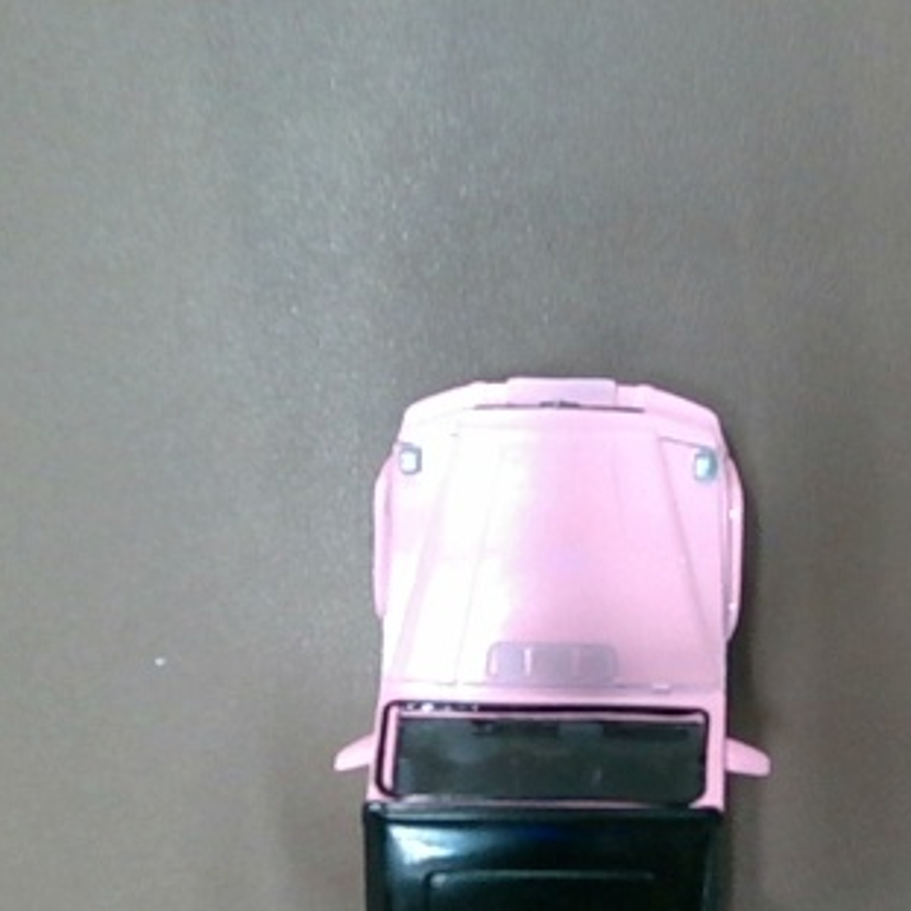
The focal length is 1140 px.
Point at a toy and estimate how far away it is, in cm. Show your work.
Location: (560, 590)
Edge pixels: (367, 818), (719, 818)
Size in pixels = 719 - 367 = 352 px
Physical size ≈ 4.1 cm
Depth = focal length * physical size / size in pixels = 1140 * 4.1 / 352 = 13.3 cm
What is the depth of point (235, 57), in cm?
17.0
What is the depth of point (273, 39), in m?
0.170
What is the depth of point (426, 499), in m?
0.146
